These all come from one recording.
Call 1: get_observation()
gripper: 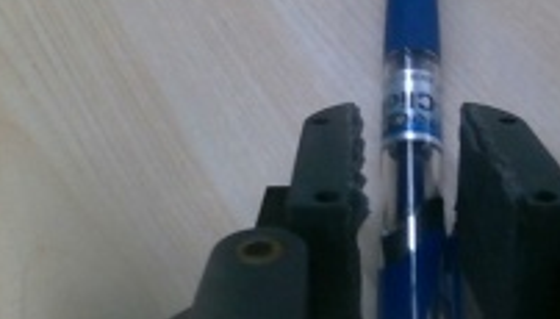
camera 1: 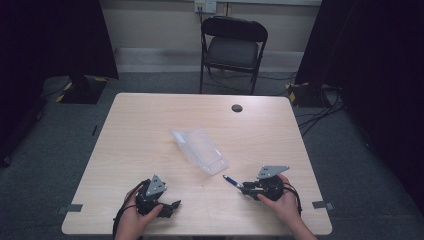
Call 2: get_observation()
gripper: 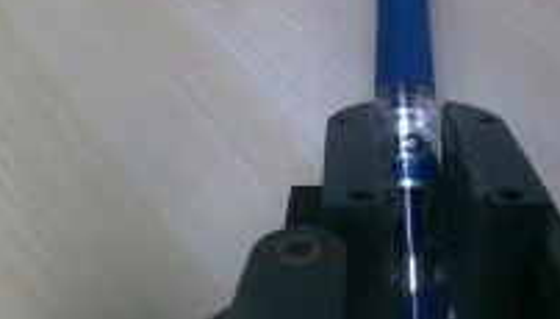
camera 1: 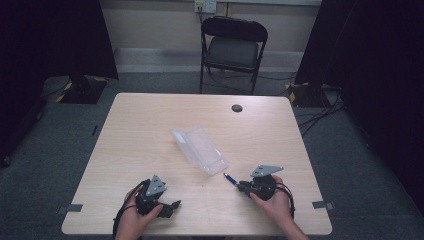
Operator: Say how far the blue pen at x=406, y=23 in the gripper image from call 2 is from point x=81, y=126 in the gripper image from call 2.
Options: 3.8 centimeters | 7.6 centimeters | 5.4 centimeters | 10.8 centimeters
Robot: 7.6 centimeters
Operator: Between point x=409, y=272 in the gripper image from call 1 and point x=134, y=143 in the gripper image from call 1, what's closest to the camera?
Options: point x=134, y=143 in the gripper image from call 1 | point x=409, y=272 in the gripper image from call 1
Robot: point x=409, y=272 in the gripper image from call 1
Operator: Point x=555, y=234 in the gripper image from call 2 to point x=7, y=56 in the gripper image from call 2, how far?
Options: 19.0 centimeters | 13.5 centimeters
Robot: 13.5 centimeters
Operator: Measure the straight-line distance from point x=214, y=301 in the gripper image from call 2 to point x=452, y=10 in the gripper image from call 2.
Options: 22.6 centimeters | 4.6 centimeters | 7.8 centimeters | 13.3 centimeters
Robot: 7.8 centimeters
